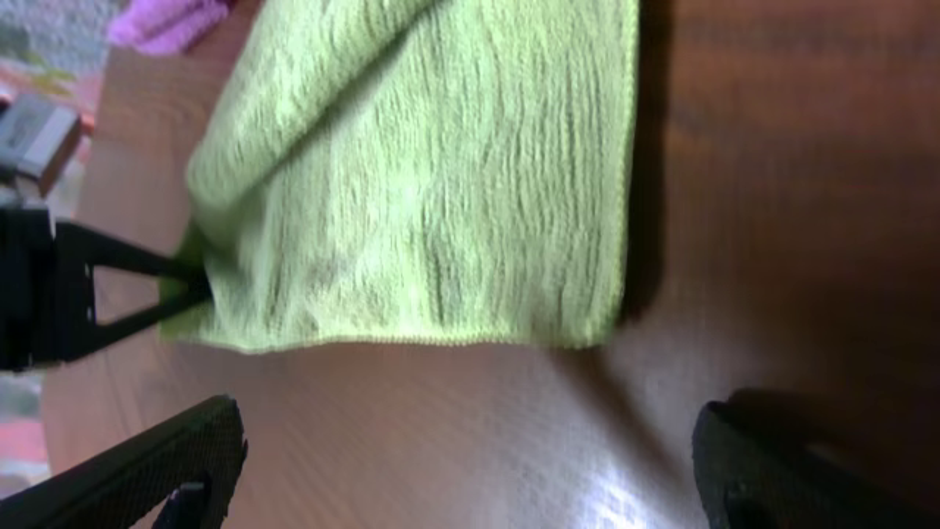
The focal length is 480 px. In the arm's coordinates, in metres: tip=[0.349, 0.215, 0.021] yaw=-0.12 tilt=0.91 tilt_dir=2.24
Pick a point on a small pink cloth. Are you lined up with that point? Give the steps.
Small pink cloth: pixel (157, 27)
Spot straight below the gripper: (555, 418)
Error right in the image ≈ -0.319 m
Error up in the image ≈ 0.247 m
Image right, in the arm's axes = (cos(yaw), sin(yaw)) = (cos(-0.12), sin(-0.12)) = (0.993, -0.120)
Image up, in the arm's axes = (-sin(yaw), cos(yaw)) = (0.120, 0.993)
Move = error right · image right + error up · image up = -0.319 · (0.993, -0.120) + 0.247 · (0.120, 0.993) = (-0.287, 0.284) m
Target = tip + move = (0.349, 0.215) + (-0.287, 0.284) = (0.062, 0.499) m
Length of the move = √((-0.287)² + 0.284²) = 0.404 m
Lined up (within 0.02 m)? 0.404 ≥ 0.02, so no
